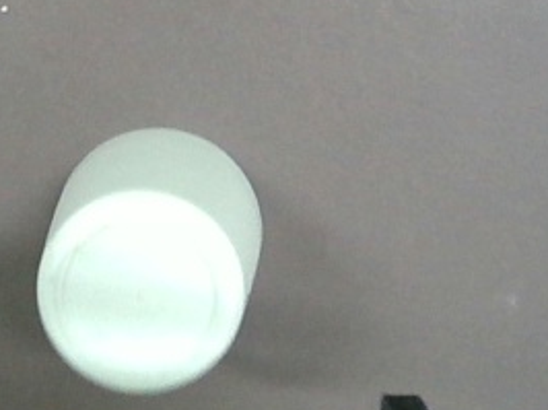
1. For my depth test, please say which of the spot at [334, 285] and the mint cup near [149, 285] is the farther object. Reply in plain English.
Between the spot at [334, 285] and the mint cup near [149, 285], the one lying at greater depth is the spot at [334, 285].
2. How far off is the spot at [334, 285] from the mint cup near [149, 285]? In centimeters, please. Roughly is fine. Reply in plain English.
The estimated distance from the spot at [334, 285] to the mint cup near [149, 285] is 11 centimetres.
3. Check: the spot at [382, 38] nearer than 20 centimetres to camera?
No.
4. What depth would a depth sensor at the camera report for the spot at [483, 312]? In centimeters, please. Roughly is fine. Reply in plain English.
The distance between the lens and the spot at [483, 312] is 31 centimetres.
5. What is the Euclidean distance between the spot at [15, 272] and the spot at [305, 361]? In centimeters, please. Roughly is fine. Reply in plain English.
Measured point to point, the spot at [15, 272] and the spot at [305, 361] are 11 centimetres apart.
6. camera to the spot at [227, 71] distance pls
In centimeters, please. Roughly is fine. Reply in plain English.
From the lens, the spot at [227, 71] is about 29 centimetres away.
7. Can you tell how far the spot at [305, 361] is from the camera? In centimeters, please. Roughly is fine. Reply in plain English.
The distance from the camera to the spot at [305, 361] is 31 centimetres.
